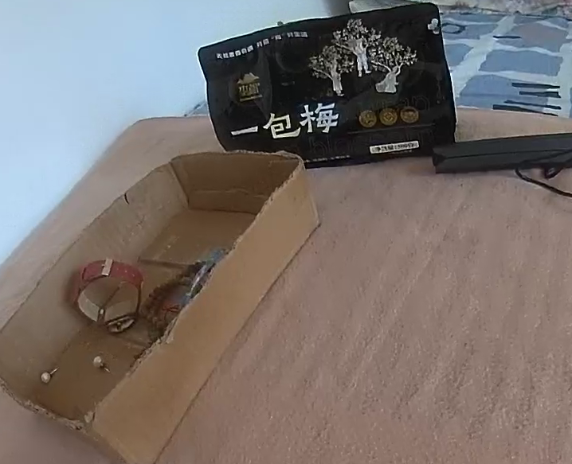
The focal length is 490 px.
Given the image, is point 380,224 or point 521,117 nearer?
point 380,224

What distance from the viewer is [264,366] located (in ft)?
1.012

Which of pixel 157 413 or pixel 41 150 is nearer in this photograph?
pixel 157 413

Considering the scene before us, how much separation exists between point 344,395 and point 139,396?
120mm

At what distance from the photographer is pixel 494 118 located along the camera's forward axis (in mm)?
486

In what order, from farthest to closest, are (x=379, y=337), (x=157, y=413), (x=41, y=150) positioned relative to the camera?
(x=41, y=150)
(x=379, y=337)
(x=157, y=413)

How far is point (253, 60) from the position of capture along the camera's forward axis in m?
0.467

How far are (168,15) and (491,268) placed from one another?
0.726 metres

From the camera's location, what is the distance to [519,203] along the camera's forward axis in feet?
1.211

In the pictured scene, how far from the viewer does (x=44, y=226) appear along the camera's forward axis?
2.059ft

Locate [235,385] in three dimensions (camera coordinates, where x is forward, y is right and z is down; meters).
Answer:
(0.304, -0.034, 0.096)

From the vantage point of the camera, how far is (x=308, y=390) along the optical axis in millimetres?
283

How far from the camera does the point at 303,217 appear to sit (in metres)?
0.392

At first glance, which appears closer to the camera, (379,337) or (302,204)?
(379,337)

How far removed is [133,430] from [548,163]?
39.0 centimetres

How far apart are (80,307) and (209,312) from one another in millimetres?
139

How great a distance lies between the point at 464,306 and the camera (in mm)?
297

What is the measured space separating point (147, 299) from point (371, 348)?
0.198m

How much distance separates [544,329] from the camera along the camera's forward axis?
26.3cm

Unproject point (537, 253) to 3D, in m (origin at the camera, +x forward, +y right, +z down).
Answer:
(0.318, 0.177, 0.010)

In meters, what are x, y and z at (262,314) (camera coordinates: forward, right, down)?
(0.348, -0.017, 0.058)

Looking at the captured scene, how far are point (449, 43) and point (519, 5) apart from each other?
11.94 inches

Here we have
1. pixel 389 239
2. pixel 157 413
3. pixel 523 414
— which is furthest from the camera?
pixel 389 239
